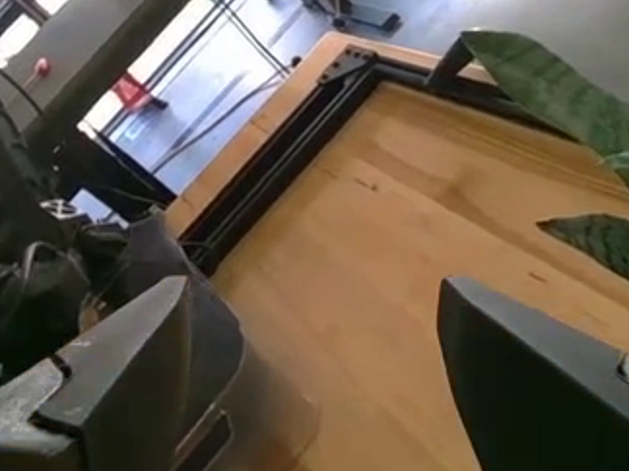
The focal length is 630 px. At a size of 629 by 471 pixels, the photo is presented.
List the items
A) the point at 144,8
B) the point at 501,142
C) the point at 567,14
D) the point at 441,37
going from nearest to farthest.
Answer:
the point at 501,142 → the point at 144,8 → the point at 567,14 → the point at 441,37

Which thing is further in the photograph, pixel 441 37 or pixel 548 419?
pixel 441 37

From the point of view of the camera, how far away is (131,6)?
105.8 centimetres

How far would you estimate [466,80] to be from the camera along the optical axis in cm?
60.4

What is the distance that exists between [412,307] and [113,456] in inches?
17.90

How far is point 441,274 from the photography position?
511 millimetres

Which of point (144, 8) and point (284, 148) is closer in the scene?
point (284, 148)

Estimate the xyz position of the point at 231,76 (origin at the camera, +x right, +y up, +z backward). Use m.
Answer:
(-0.422, 0.808, -3.122)

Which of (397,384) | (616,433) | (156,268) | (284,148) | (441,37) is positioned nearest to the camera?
(616,433)

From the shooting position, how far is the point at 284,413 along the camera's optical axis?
0.526 m

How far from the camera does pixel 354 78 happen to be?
2.370 ft

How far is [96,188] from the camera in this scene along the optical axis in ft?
3.620

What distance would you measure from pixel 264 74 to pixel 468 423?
9.611 feet

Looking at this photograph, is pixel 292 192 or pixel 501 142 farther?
pixel 292 192

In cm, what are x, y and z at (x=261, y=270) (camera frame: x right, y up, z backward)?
(-5.7, -3.5, -65.5)

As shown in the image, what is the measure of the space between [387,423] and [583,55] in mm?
1671

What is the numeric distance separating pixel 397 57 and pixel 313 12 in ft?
8.094

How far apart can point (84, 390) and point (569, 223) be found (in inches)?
8.31

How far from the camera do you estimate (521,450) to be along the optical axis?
84mm

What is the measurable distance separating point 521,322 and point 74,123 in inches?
42.84

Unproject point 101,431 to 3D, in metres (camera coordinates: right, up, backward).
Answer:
(-0.021, -0.019, -0.062)

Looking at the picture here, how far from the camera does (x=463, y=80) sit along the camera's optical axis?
1.995 ft

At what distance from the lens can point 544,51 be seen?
24.9cm
